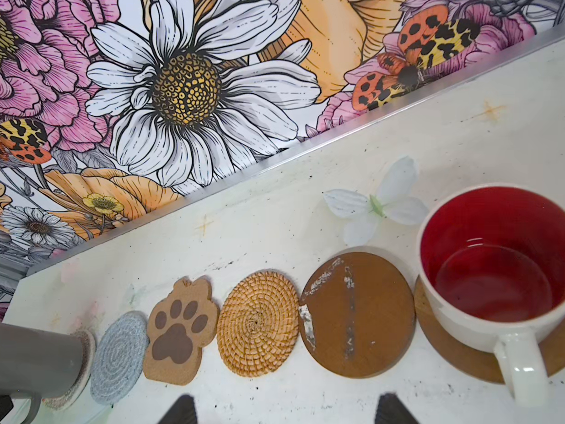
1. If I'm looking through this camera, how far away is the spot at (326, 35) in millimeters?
360
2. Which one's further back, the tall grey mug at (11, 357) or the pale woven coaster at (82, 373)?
pale woven coaster
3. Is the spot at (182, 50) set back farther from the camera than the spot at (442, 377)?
yes
